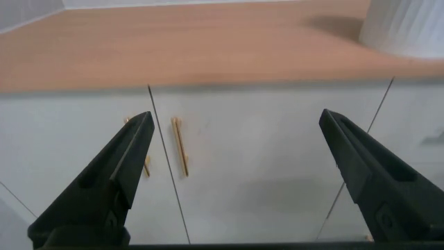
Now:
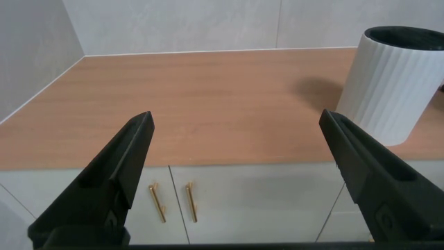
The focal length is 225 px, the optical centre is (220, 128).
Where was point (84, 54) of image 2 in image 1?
[64, 5]
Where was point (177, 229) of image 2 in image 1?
[164, 188]
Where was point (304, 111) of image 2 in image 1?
[321, 36]
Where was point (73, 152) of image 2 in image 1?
[25, 70]
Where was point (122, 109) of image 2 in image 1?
[98, 39]
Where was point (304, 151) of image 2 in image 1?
[325, 63]
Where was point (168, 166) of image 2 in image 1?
[148, 85]
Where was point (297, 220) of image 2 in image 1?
[311, 179]
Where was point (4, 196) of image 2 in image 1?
out of view
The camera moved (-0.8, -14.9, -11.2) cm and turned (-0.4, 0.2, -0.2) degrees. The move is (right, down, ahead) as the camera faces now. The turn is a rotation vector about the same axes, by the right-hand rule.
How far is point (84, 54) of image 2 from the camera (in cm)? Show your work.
Same point in image 1: (64, 5)
Lens distortion: small
With the camera's turn undone = (64, 5) rotated by (0.4, -0.2, 0.2) degrees = (63, 2)
Shift in y = 2 - 54 = -52 px
Pixels from centre = 2 - 128 = -126 px
Depth = (focal length · move down - pixels from centre · move ahead) / shift = (225 · (-14.9) - (-126) · (-11.2)) / (-52) = (-3352.5 - 1411.2) / (-52) = -4763.7 / (-52) = 91.6 cm
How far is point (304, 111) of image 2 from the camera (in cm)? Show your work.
Same point in image 1: (321, 36)
Lens distortion: small
With the camera's turn undone = (321, 36) rotated by (0.4, -0.2, 0.2) degrees = (321, 35)
Shift in y = 35 - 111 = -76 px
Pixels from centre = 35 - 128 = -93 px
Depth = (focal length · move down - pixels from centre · move ahead) / shift = (225 · (-14.9) - (-93) · (-11.2)) / (-76) = (-3352.5 - 1041.6) / (-76) = -4394.1 / (-76) = 57.8 cm
